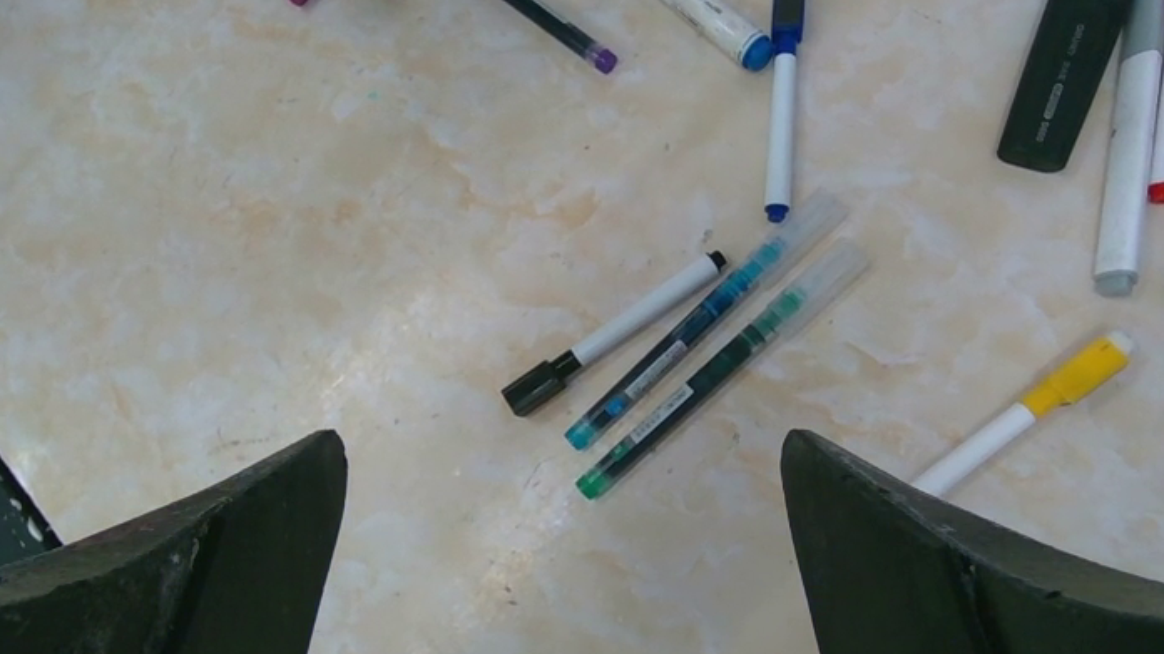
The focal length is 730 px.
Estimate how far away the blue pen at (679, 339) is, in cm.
29.0
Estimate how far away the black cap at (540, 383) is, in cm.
29.5
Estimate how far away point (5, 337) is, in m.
0.37
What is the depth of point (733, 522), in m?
0.28
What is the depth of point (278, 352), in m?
0.34
